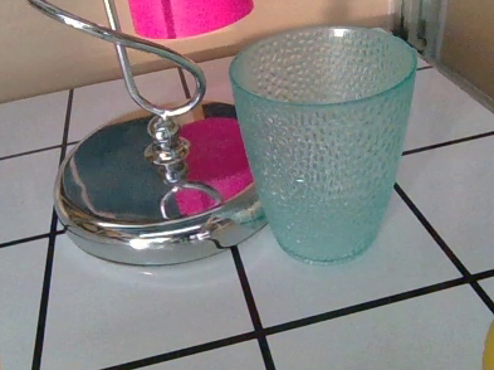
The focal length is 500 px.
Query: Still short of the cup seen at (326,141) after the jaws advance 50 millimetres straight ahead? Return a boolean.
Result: True
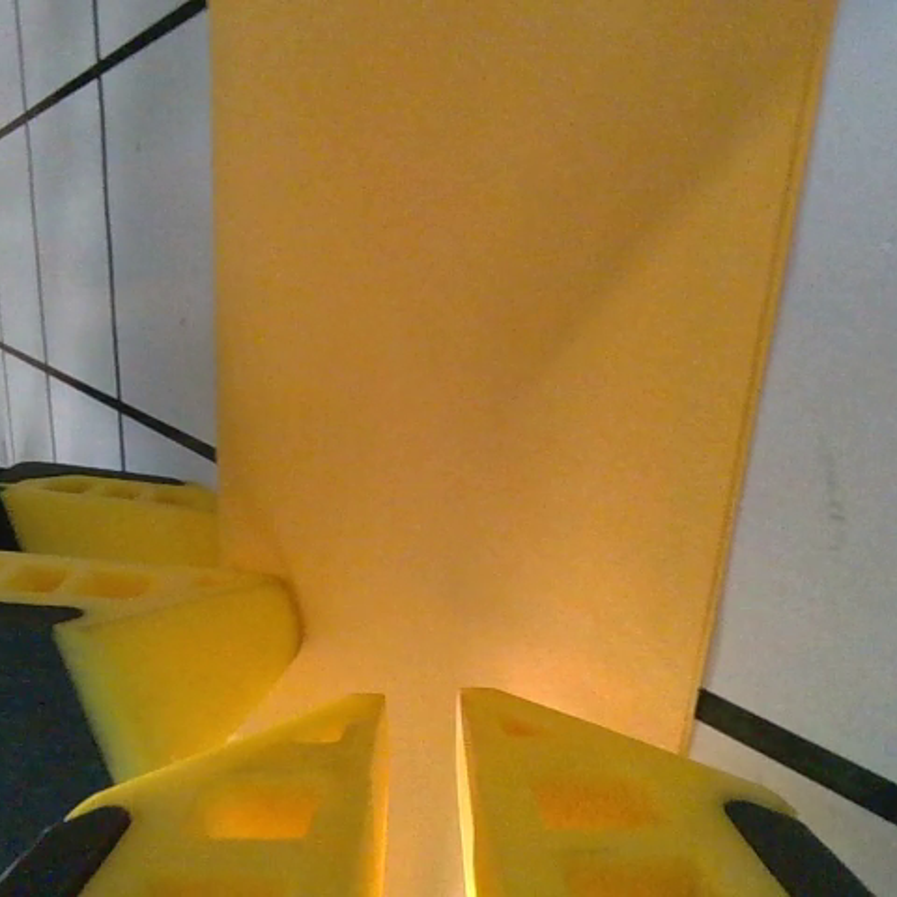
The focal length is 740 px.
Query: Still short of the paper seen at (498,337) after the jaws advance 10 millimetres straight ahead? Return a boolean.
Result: True
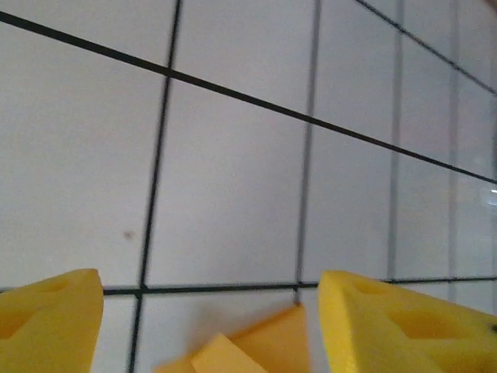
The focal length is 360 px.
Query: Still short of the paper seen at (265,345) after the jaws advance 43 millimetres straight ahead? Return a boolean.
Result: True
